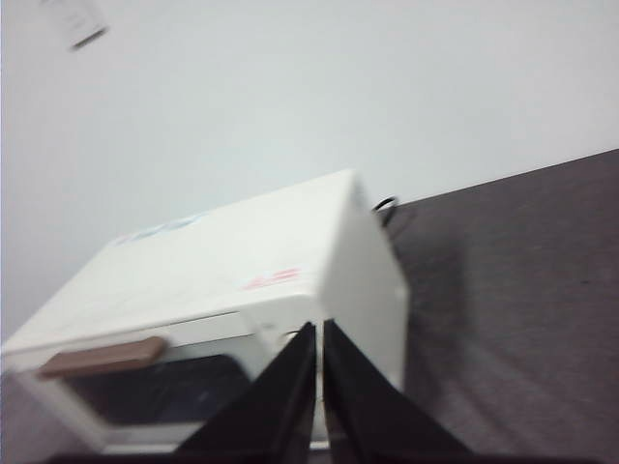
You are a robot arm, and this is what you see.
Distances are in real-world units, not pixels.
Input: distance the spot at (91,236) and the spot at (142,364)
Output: 0.695 m.
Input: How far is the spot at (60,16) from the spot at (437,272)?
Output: 0.700 m.
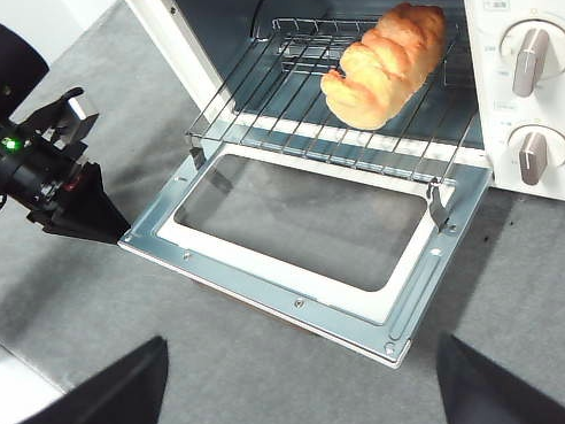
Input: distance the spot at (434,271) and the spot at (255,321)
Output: 0.158 m.
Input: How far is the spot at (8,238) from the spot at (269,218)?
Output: 0.345 m.
